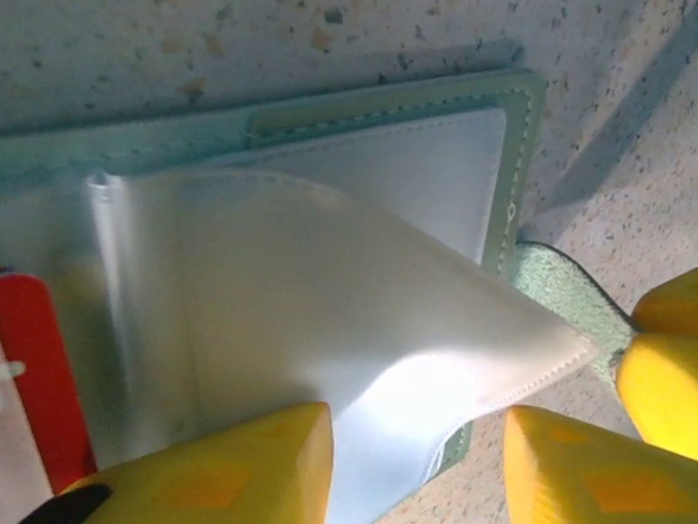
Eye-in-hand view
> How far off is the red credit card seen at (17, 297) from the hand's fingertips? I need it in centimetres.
roughly 6.3 cm
